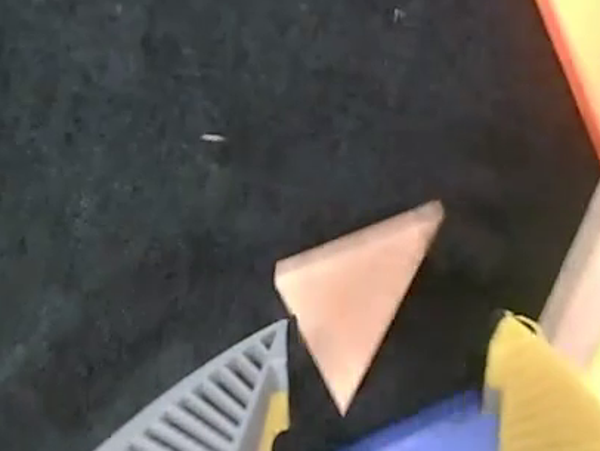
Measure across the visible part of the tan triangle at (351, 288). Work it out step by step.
Real size ~ 2.5 cm
Edges: (289, 257), (396, 311)
Size in the image = sqrt((396 - 289)**2 + (311 - 257)**2) = 120 px
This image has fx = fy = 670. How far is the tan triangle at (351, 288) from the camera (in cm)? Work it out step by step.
Distance = focal length * real size / size in the image = 670 * 2.5 / 120 = 14.0 cm
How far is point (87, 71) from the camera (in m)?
0.126
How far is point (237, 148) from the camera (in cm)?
13.0
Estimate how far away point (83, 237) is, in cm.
13.4
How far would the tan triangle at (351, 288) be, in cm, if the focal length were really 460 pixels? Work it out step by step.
Distance = focal length * real size / size in the image = 460 * 2.5 / 120 = 9.6 cm
